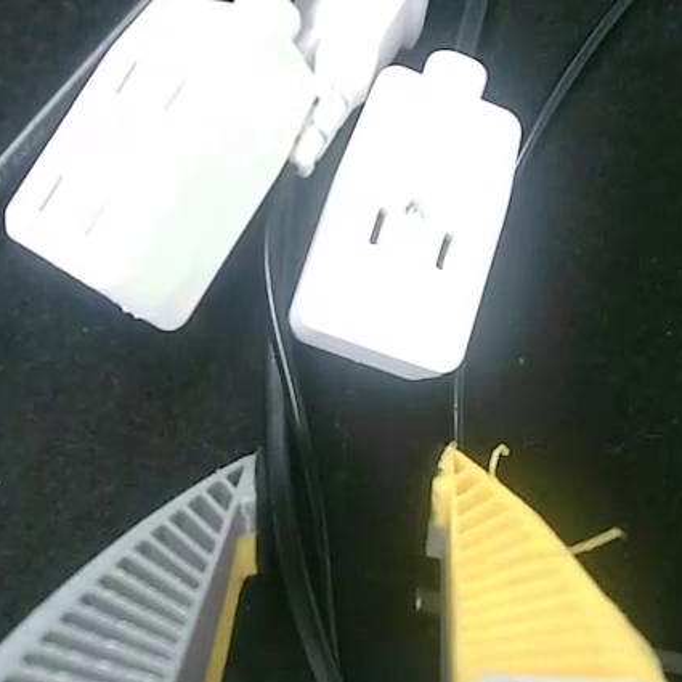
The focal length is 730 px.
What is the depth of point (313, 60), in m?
0.128
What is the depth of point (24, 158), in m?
0.134
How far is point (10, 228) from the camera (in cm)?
11.9
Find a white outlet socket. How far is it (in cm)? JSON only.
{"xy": [406, 217], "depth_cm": 12.6}
